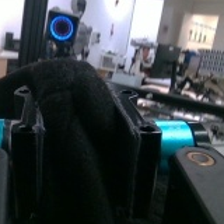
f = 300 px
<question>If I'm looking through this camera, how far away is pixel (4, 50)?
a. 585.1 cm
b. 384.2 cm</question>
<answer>b</answer>
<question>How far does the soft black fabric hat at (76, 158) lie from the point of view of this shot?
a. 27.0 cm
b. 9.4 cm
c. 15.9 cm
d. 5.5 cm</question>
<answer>b</answer>
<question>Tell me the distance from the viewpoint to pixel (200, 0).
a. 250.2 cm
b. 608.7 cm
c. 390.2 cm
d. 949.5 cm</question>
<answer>b</answer>
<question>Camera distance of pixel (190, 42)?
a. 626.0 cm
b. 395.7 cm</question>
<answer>a</answer>
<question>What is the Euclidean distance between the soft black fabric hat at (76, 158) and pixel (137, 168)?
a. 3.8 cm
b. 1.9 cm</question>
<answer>b</answer>
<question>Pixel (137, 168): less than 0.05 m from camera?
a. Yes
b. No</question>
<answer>b</answer>
